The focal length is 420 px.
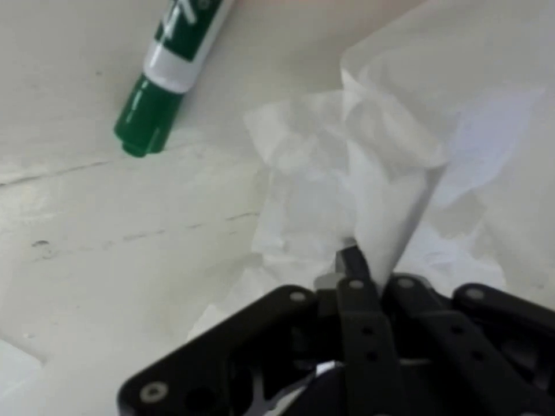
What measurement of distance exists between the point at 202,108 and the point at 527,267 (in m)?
0.204

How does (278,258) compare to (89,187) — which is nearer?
(89,187)

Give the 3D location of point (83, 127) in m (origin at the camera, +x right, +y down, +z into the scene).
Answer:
(-0.071, -0.030, 0.157)

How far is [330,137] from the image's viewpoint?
0.160 m

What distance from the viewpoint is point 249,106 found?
0.534ft

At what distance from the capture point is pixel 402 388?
0.077 metres

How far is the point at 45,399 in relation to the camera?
0.236 m

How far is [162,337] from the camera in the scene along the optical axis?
22.5 cm

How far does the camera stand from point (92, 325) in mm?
212

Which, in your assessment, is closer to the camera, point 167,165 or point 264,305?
point 264,305

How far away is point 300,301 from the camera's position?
11.7cm

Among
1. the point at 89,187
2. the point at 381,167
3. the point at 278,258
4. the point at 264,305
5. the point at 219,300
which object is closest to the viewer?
the point at 264,305

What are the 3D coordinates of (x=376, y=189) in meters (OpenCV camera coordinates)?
(0.034, -0.006, 0.145)

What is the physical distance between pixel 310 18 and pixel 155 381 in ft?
0.410

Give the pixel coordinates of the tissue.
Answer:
(309,174)

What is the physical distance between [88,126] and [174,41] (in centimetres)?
5.1

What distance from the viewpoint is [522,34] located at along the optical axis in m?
0.164
